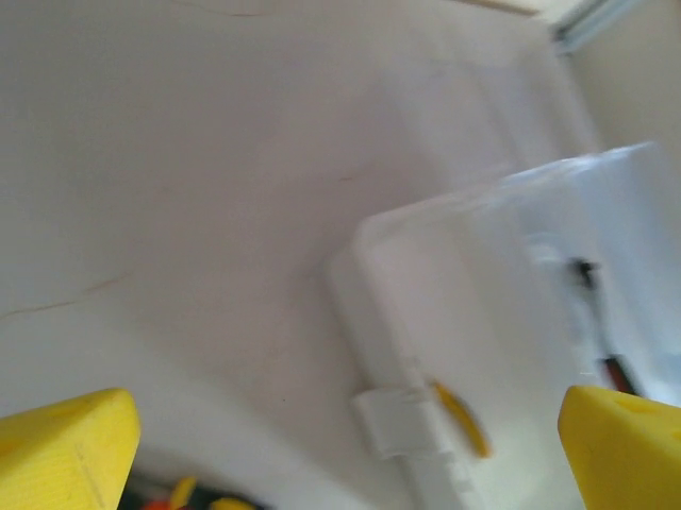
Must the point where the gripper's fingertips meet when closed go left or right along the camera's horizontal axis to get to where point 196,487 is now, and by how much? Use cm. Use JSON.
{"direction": "left", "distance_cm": 8.5}

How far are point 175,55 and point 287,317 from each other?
0.221 metres

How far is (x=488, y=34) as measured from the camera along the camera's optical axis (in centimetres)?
54.3

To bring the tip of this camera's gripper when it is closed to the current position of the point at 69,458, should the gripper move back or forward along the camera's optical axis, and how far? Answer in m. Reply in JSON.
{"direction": "back", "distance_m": 0.021}

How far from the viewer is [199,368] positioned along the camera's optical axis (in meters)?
0.266

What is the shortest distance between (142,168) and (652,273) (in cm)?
62.4

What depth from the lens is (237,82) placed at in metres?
0.342

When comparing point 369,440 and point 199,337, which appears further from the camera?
point 369,440

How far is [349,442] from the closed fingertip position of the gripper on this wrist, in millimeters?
226

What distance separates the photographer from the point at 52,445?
0.069 m

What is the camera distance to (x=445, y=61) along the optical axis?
48.1 centimetres

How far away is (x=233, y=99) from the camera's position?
0.335 metres

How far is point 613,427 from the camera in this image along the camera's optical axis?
7.6 cm

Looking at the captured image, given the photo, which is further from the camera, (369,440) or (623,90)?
(623,90)

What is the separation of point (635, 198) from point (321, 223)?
1.871ft

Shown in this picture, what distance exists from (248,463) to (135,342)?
0.103 metres

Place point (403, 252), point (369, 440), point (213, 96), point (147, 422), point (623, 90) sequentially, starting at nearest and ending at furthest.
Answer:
point (147, 422) → point (369, 440) → point (213, 96) → point (403, 252) → point (623, 90)

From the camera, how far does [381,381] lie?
293mm

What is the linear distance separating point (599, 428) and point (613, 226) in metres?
0.560

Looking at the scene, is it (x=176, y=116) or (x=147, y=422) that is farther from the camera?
(x=176, y=116)

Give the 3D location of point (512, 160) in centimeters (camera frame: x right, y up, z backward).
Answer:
(19.9, 10.9, -48.4)

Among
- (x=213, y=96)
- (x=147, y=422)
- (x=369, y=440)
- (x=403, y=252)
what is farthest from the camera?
(x=403, y=252)

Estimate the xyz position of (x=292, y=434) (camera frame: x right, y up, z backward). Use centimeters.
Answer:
(-3.3, -12.1, -28.0)

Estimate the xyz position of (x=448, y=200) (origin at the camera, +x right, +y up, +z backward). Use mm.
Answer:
(79, 40, -307)

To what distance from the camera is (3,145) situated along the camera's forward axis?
25.1 centimetres

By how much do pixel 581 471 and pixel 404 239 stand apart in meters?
0.290

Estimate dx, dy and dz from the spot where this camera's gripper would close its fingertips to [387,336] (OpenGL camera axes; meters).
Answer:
(0.028, -0.016, -0.167)
